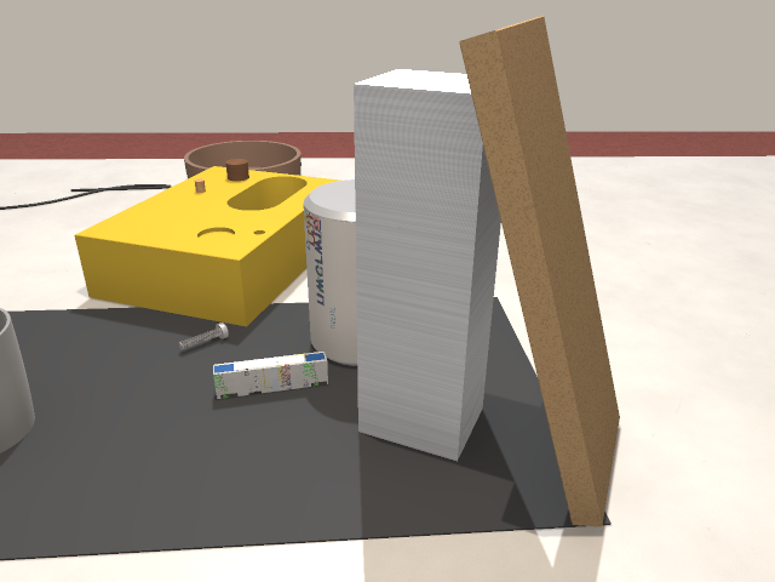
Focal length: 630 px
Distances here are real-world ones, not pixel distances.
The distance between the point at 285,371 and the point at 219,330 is 8 centimeters.
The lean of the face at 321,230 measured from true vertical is 0 deg.
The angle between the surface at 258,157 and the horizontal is 85 deg.
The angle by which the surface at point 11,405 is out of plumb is 3 deg.
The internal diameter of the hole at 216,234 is 3 centimeters.
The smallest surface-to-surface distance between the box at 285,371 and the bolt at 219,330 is 5 centimeters.
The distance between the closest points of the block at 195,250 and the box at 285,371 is 8 centimeters.
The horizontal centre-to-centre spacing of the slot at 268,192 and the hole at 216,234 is 11 centimeters.
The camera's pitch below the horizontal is 27 deg.
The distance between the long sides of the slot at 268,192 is 5 centimeters.
